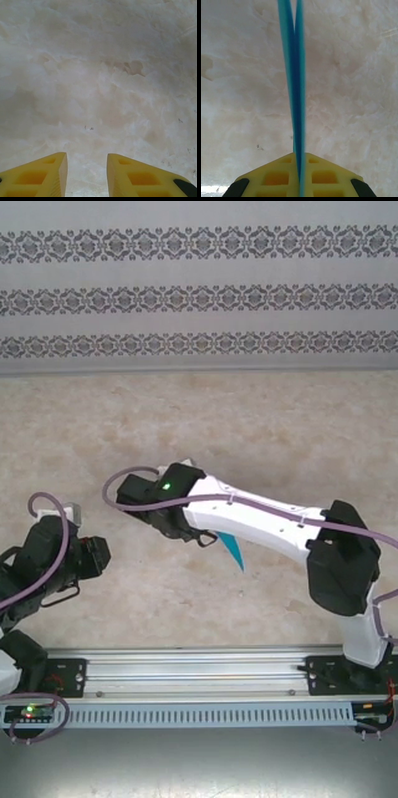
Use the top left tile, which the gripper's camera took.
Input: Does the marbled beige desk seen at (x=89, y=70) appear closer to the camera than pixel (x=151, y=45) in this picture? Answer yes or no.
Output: Yes
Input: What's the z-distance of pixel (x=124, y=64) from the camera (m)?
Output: ~0.280 metres
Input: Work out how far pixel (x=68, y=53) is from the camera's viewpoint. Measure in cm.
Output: ~23.5 centimetres
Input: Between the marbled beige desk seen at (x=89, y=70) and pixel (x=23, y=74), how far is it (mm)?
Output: ~90 millimetres
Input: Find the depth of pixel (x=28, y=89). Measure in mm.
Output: ~200 millimetres
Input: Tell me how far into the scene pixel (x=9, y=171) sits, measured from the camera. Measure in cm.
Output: ~6.7 centimetres
